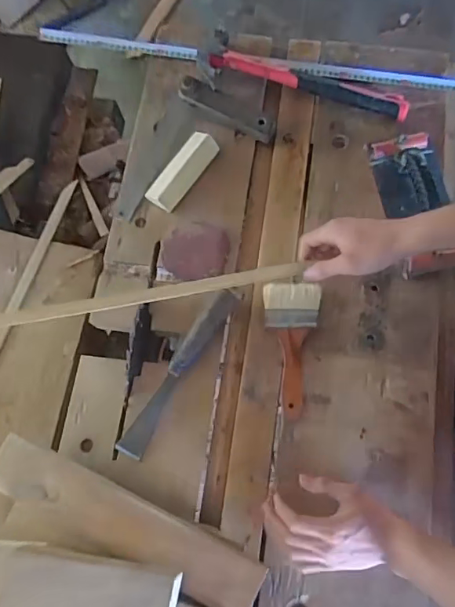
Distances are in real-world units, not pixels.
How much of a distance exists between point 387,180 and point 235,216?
233 millimetres

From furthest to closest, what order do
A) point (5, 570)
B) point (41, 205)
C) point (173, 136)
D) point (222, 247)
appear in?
1. point (41, 205)
2. point (173, 136)
3. point (222, 247)
4. point (5, 570)

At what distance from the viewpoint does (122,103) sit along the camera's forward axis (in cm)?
186.5

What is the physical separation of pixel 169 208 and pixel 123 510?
420 mm

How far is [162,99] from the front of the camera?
784 mm

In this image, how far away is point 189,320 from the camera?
67.4 cm

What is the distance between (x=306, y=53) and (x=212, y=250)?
1.263 feet

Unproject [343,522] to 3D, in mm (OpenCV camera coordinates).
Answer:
(130, 244, 497)

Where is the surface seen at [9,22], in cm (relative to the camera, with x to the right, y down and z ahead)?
(-85.9, -112.4, 218.4)

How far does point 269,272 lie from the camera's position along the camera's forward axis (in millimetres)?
585

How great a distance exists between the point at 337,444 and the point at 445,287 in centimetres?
26.6

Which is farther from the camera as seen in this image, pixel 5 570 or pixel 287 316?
pixel 287 316

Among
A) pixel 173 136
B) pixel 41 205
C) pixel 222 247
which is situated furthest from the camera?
pixel 41 205

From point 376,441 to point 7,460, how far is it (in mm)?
444

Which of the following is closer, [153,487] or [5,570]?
[5,570]

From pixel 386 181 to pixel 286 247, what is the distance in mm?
183

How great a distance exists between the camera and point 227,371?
67.3 centimetres

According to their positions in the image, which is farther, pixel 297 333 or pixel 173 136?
pixel 173 136

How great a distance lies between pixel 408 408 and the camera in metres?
0.598

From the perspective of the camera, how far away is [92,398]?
2.180 feet

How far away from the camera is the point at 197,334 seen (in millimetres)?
639

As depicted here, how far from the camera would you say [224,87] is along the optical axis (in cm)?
77.9

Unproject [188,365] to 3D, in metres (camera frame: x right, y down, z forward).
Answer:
(-0.049, 0.085, 0.649)
